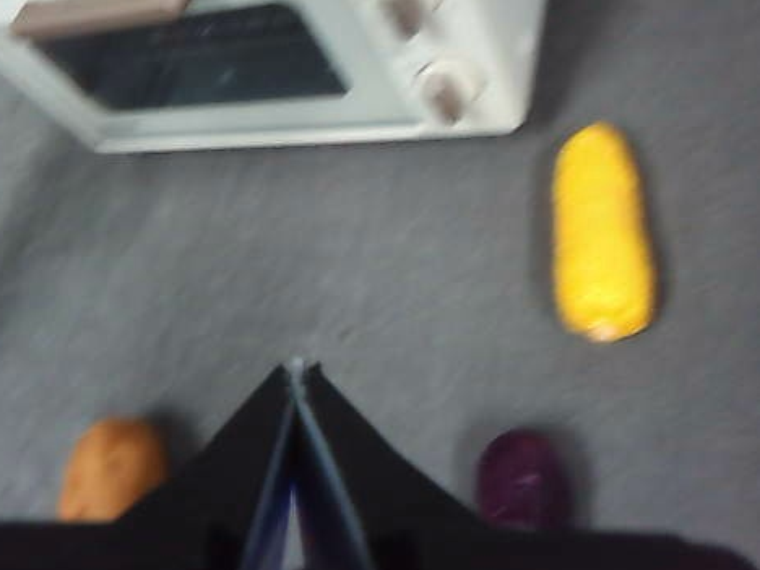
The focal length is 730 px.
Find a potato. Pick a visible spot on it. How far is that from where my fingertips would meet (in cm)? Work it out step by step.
Where the fingertips would meet: at (301, 382), depth ≈ 13.4 cm
Potato: at (112, 466), depth ≈ 43.3 cm
Ahead = object depth - fingertip depth = 43.3 - 13.4 = 29.9 cm
Right of the fingertips ≈ -11.2 cm
Down from the fingertips ≈ 10.8 cm
Straight-line distance = sqrt(ahead^2 + right^2 + down^2) = sqrt(29.9^2 + (-11.2)^2 + 10.8^2) = 33.7 cm
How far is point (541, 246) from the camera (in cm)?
43.9
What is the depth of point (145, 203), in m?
0.611
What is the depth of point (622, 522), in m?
0.352
